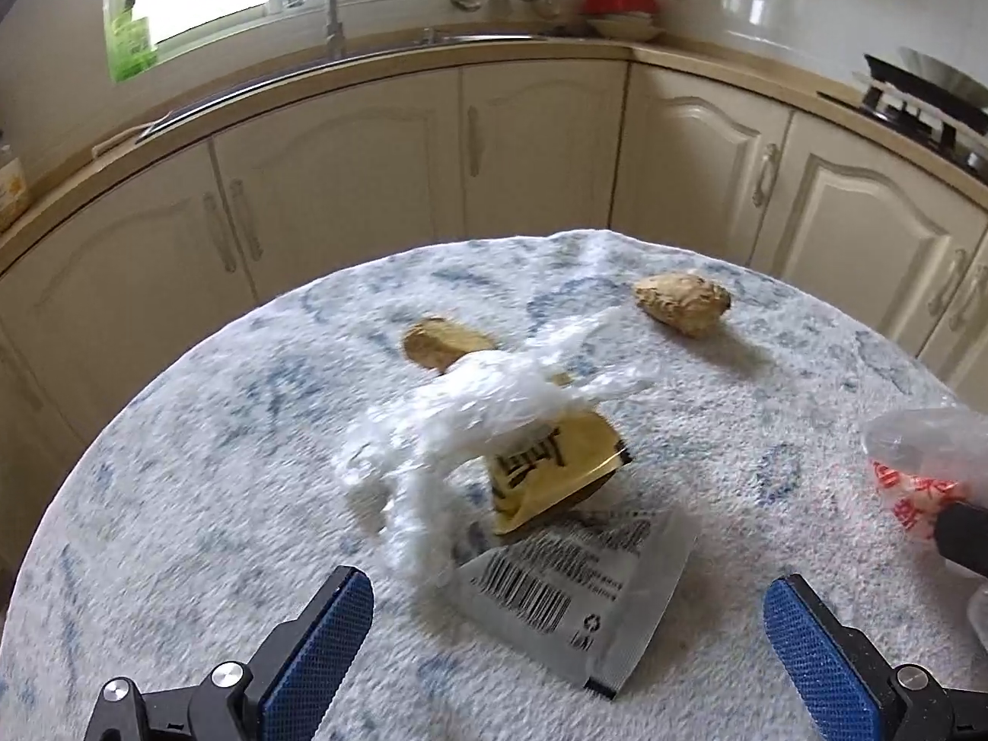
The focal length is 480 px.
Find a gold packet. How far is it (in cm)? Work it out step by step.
Position in the image: (551, 472)
Opposite edges: (490, 501), (613, 427)
Size in pixels = √((613 - 490)² + (501 - 427)²) = 144 px
True size ≈ 3.9 cm
Distance = focal length · true size / size in pixels = 480 · 3.9 / 144 = 13.0 cm
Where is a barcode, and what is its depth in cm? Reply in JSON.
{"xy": [571, 592], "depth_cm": 13.1}
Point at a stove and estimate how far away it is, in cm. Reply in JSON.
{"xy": [901, 126], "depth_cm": 55.9}
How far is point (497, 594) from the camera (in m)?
0.129
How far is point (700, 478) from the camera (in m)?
0.161
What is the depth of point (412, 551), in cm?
11.9
